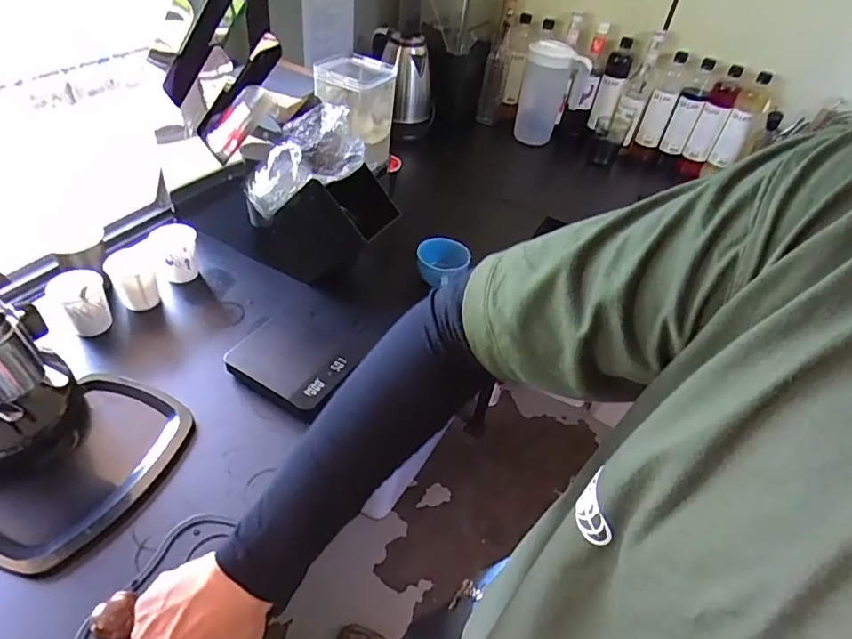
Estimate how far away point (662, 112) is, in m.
1.347
